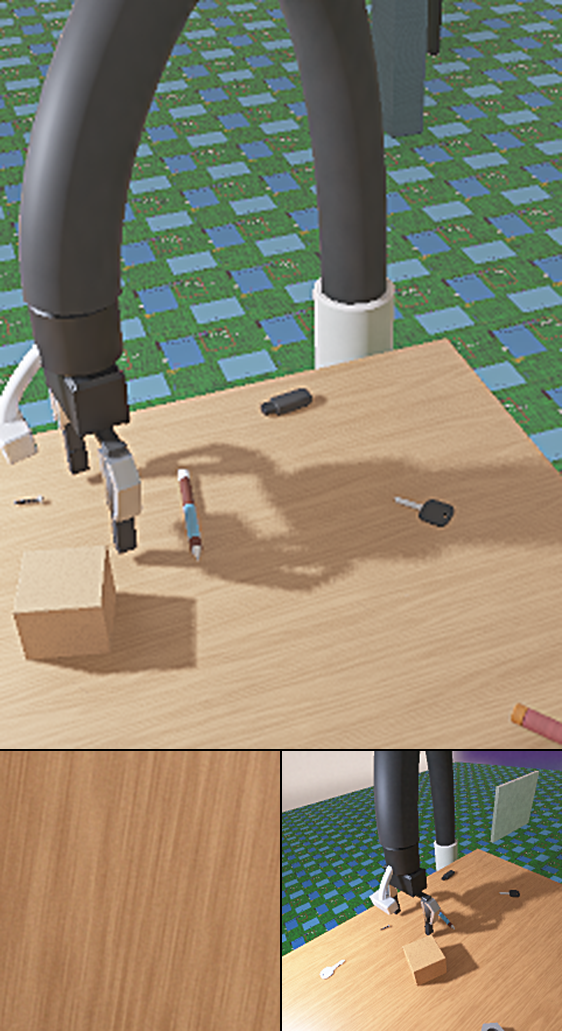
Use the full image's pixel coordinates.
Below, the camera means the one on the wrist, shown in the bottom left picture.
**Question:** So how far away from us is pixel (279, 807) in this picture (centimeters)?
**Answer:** 10.8 cm.

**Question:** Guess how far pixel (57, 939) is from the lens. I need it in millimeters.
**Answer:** About 115 mm.

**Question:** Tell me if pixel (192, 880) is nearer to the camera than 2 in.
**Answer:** No

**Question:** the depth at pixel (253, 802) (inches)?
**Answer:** 4.3 in, roughly.

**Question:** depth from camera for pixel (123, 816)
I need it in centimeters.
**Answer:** 11.2 cm, roughly.

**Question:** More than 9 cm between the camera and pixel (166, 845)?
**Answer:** Yes

